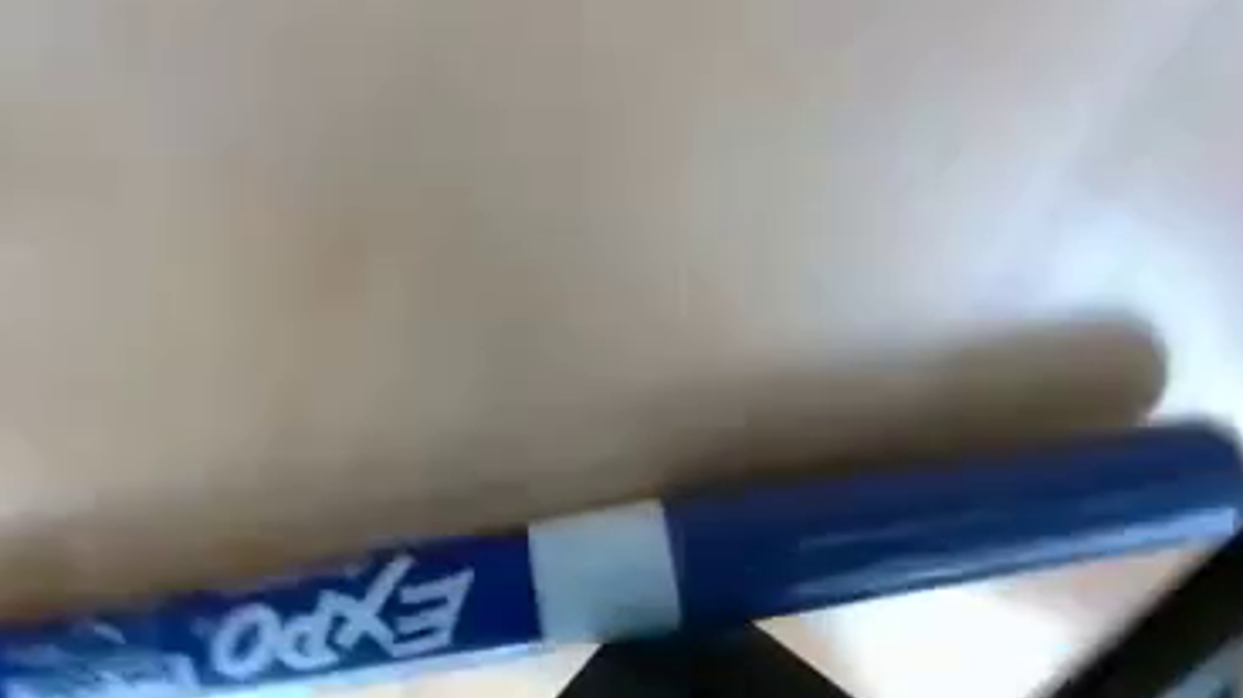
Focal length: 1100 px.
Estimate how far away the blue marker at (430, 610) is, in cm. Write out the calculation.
True span ≈ 1.1 cm
Edge pixels: (419, 543), (440, 664)
Span in the image = √((440 - 419)² + (664 - 543)²) = 123 px
Depth = focal length × true span / span in the image = 1100 × 1.1 / 123 = 9.8 cm
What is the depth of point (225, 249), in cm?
8.4
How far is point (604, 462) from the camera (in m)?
0.105
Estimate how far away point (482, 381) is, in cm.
9.7
